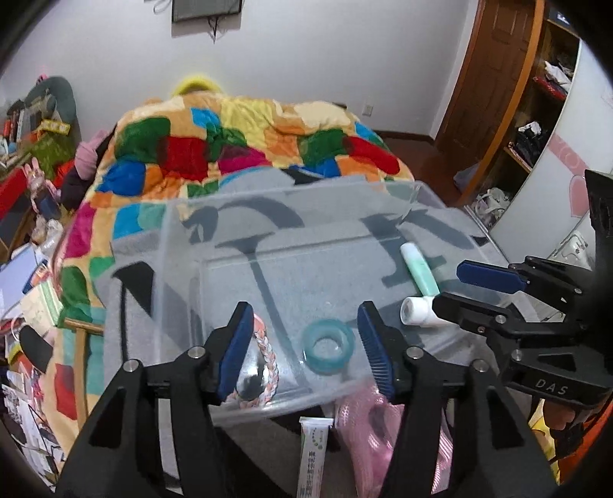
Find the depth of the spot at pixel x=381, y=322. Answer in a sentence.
The distance between the lens and the spot at pixel x=381, y=322 is 9.6 cm.
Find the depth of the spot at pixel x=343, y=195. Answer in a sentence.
The distance between the lens and the spot at pixel x=343, y=195 is 21.6 cm.
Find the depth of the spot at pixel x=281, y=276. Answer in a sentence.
The distance between the lens and the spot at pixel x=281, y=276 is 22.1 cm.
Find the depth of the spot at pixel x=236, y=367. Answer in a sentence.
The distance between the lens and the spot at pixel x=236, y=367 is 8.2 cm.
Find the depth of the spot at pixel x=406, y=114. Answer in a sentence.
The distance between the lens and the spot at pixel x=406, y=114 is 180.4 cm.
